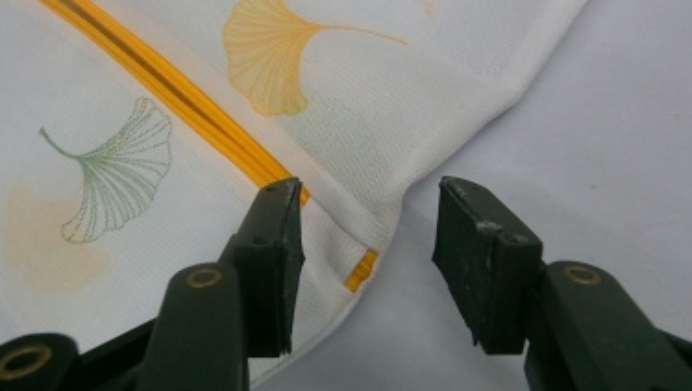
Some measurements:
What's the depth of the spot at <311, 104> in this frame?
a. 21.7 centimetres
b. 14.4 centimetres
b. 14.4 centimetres
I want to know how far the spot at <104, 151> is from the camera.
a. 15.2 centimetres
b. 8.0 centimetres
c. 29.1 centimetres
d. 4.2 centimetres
a. 15.2 centimetres
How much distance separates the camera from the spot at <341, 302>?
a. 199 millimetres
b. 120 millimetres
b. 120 millimetres
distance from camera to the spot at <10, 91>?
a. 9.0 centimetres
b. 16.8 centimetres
b. 16.8 centimetres
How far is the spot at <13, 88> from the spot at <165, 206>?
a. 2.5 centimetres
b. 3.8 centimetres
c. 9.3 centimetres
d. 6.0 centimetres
c. 9.3 centimetres
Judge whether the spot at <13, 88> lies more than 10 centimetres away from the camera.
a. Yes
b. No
a. Yes
